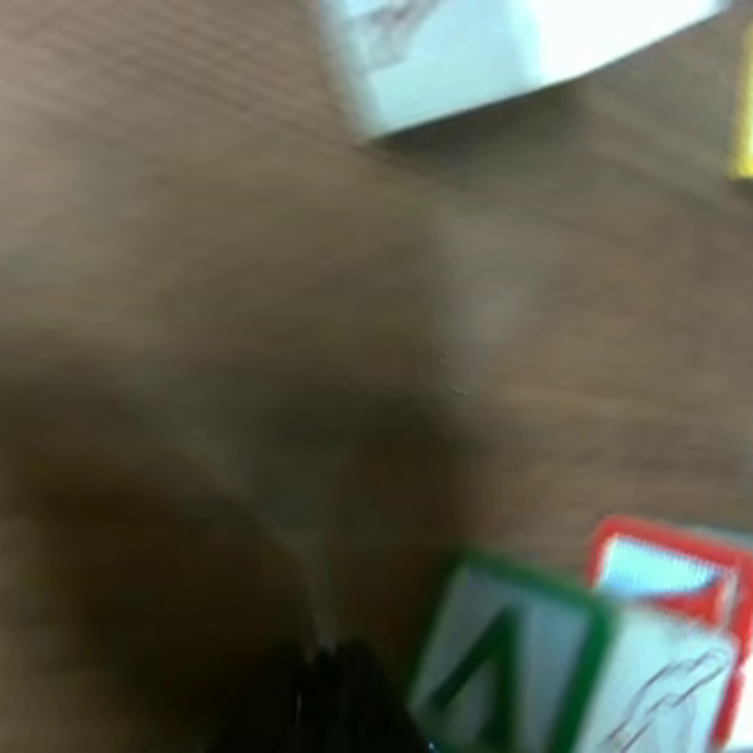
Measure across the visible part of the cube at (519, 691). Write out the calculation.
True size ≈ 4.0 cm
Edges: (419, 659), (705, 752)
Size in the image = √((705 − 419)² + (752 − 659)²) = 301 px
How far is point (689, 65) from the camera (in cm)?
12.8
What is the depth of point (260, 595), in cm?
9.5
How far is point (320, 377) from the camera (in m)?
0.095
